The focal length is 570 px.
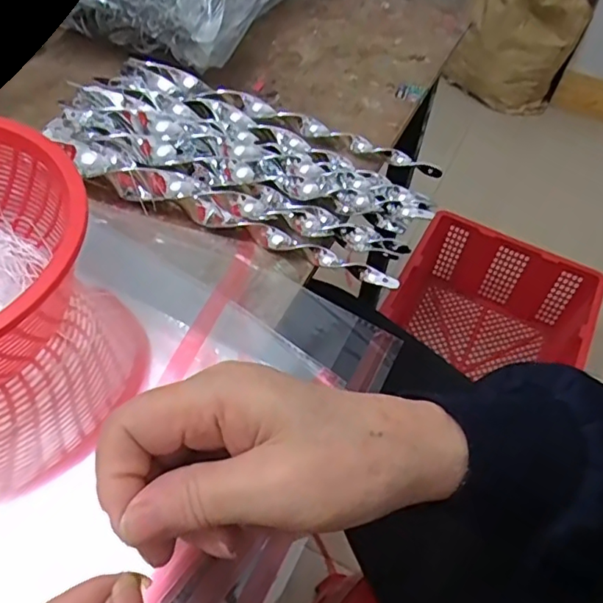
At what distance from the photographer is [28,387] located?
0.320m

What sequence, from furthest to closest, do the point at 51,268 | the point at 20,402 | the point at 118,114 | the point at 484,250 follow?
1. the point at 484,250
2. the point at 118,114
3. the point at 20,402
4. the point at 51,268

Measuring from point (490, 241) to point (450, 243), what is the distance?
8.7cm

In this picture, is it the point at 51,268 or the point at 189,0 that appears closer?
the point at 51,268

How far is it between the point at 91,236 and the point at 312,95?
0.254 metres

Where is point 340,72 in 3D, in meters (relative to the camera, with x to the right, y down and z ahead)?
(0.038, -0.224, 0.554)

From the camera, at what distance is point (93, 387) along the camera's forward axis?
36.3cm

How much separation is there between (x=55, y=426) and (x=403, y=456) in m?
0.227

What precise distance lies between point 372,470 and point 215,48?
0.429 m

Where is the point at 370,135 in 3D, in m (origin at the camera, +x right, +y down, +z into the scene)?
(0.060, -0.144, 0.492)

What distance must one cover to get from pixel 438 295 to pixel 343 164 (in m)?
0.951

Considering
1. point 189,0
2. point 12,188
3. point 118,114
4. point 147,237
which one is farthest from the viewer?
point 189,0

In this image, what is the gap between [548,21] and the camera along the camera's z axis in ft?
5.841

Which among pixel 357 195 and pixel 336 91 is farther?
pixel 336 91

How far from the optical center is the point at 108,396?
37.6 cm

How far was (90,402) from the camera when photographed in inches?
14.18

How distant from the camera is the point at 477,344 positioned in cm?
130.3

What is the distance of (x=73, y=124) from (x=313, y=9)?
321 millimetres

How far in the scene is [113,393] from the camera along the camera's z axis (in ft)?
1.245

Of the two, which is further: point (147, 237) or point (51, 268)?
point (147, 237)

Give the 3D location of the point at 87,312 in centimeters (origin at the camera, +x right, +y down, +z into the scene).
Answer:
(-13.7, 0.7, 36.1)

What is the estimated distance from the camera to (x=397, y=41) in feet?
1.917

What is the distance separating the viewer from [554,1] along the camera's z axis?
172.1 centimetres
